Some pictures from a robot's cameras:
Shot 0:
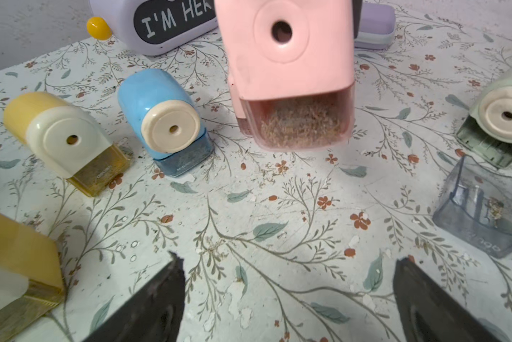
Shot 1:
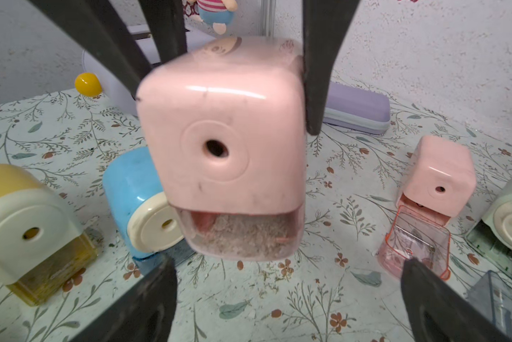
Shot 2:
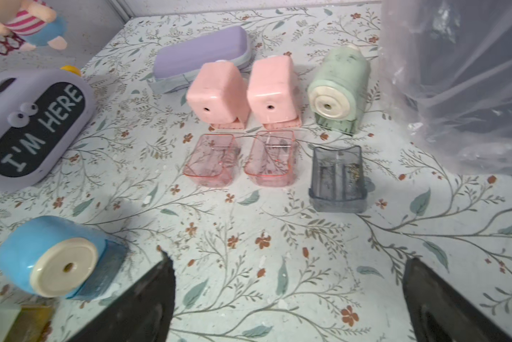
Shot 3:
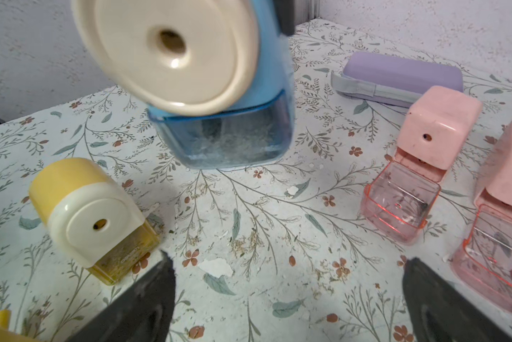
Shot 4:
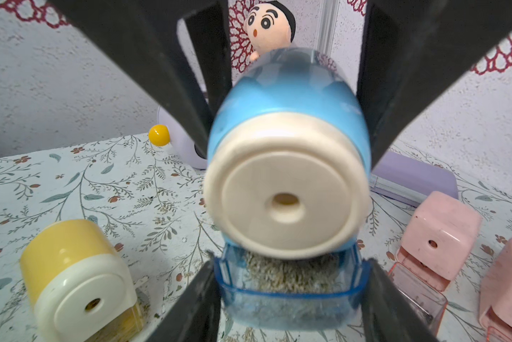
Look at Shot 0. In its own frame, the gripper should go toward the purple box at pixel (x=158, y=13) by 20.8cm left and 8.4cm up.
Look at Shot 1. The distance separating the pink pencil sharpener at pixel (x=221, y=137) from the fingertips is 6.0cm.
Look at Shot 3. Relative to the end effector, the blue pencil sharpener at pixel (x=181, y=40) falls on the left.
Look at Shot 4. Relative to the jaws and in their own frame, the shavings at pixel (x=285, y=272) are 0.3cm left, 1.2cm up and 0.7cm back.
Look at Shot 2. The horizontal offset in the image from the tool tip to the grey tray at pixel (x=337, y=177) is 5.3cm right.
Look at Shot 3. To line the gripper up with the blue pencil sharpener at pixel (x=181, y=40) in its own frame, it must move 8.0cm up.
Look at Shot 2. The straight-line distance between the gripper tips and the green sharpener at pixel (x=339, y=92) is 18.4cm.
